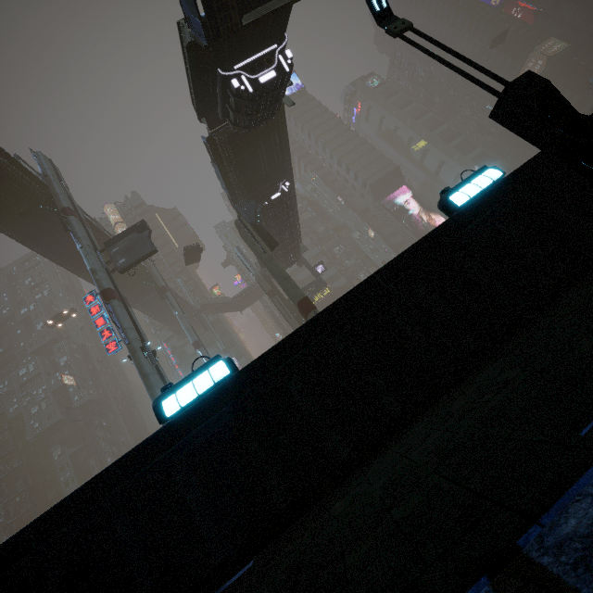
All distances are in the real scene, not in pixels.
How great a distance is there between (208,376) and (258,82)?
48.1 feet

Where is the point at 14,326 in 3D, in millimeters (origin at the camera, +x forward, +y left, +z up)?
(68500, 65182, -6957)

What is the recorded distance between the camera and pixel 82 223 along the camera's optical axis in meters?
24.2

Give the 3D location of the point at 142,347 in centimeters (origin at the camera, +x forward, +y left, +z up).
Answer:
(1897, 987, -329)

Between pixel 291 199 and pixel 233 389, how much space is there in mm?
23333

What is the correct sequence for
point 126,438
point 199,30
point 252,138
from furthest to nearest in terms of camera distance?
point 126,438 > point 252,138 > point 199,30

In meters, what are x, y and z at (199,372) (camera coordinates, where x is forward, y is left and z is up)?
(4.52, 1.48, -1.17)

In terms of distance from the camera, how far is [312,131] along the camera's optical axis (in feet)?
247

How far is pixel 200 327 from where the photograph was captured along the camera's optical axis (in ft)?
196

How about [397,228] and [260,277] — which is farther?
[397,228]

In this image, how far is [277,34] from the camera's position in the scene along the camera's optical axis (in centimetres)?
1405

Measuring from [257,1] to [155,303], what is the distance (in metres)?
42.3

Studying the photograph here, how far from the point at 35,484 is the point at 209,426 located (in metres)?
76.2

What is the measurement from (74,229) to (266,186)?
15.1 meters

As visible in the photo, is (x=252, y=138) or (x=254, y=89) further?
(x=252, y=138)

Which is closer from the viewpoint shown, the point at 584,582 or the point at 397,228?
the point at 584,582

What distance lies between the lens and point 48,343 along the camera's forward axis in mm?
65250

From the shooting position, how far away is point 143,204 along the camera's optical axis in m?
76.5

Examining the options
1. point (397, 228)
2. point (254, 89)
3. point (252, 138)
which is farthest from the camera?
point (397, 228)

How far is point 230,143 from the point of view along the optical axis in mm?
18984

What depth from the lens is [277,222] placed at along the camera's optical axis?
2666 centimetres

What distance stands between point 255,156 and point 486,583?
23019 mm

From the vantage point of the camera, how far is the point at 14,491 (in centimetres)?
5662
